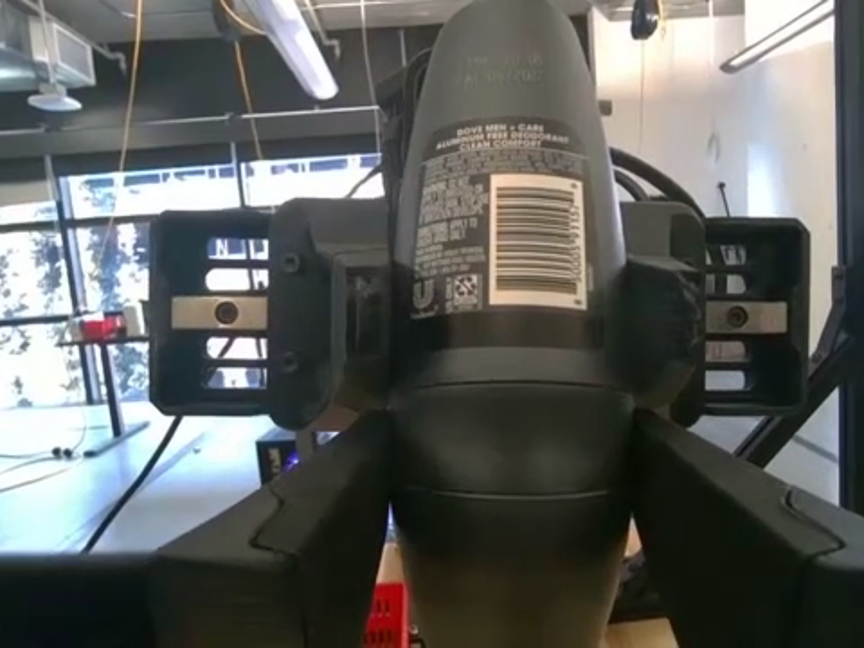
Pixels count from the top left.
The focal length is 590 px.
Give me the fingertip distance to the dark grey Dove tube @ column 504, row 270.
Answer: 3.2 cm
